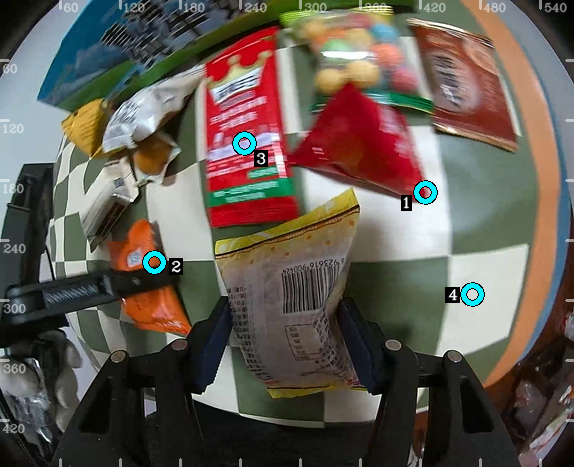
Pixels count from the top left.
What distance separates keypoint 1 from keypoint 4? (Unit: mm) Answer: Estimated: 72 mm.
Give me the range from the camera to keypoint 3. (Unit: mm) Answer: Its depth is about 133 mm.
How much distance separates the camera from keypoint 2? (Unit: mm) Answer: Maybe 157 mm.
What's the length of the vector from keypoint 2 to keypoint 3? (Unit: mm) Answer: Just about 116 mm.
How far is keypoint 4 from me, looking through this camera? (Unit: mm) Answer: Keypoint 4 sits about 100 mm away.
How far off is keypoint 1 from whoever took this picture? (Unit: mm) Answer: About 102 mm.
